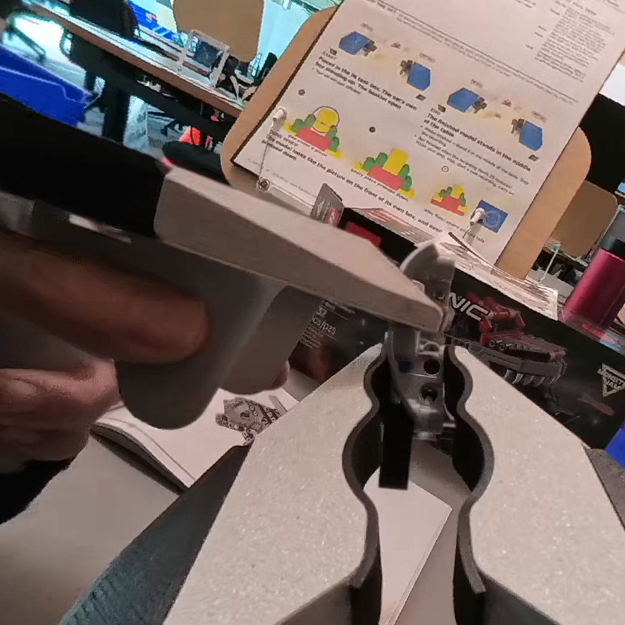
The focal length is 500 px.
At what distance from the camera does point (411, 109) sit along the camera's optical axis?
1.800 feet

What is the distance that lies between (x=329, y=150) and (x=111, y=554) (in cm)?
44.1

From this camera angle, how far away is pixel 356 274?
0.114 meters

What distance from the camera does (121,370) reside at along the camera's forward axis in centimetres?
13.2

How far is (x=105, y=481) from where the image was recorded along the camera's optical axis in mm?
260

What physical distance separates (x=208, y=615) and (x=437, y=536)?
270mm

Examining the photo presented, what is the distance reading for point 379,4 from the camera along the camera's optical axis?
23.33 inches

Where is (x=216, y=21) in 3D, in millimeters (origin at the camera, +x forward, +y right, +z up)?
(2069, -289, 989)

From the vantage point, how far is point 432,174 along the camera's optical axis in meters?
0.524

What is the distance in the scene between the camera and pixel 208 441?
30.2 centimetres

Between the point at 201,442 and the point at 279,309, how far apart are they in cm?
15.3

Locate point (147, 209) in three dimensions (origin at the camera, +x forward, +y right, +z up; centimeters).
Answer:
(11.5, -3.1, 1.9)

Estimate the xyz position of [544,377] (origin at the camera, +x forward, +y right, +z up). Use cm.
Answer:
(35.0, 17.6, -4.9)

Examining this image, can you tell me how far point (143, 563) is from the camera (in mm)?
73

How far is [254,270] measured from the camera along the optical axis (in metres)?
0.115
